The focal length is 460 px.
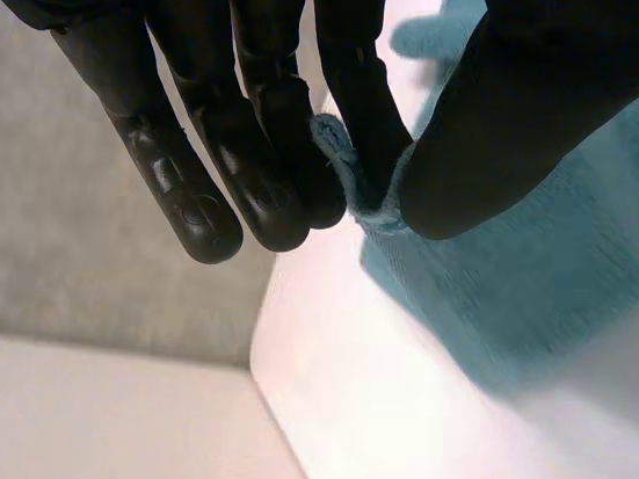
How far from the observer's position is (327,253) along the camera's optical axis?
1.734 ft

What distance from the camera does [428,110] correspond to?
0.41 meters

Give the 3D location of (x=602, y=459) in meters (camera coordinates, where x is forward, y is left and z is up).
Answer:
(0.199, -0.129, -0.101)

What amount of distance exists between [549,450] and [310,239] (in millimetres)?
399

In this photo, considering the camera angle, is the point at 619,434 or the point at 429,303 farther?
the point at 429,303

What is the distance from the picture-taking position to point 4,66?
52.4 centimetres

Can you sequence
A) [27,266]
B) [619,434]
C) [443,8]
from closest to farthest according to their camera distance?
[619,434] → [443,8] → [27,266]

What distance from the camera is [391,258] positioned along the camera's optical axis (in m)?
0.40

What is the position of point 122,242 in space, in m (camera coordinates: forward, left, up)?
(0.603, 0.258, -0.005)

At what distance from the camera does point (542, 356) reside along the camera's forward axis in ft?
0.79

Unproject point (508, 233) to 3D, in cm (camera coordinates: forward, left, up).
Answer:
(28.3, -11.9, 0.4)

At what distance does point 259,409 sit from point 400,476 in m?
0.28

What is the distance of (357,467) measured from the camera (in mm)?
372

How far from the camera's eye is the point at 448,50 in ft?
1.29

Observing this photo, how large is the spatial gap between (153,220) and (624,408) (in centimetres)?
55.7

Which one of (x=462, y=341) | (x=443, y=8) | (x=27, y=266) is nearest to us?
(x=462, y=341)

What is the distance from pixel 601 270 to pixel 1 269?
62.5 cm

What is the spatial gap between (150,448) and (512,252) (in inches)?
14.65

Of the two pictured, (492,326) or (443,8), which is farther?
(443,8)

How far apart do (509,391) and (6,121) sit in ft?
1.93

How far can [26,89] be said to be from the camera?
0.54 m

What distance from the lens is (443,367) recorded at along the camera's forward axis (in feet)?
1.01

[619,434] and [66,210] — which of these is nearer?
[619,434]
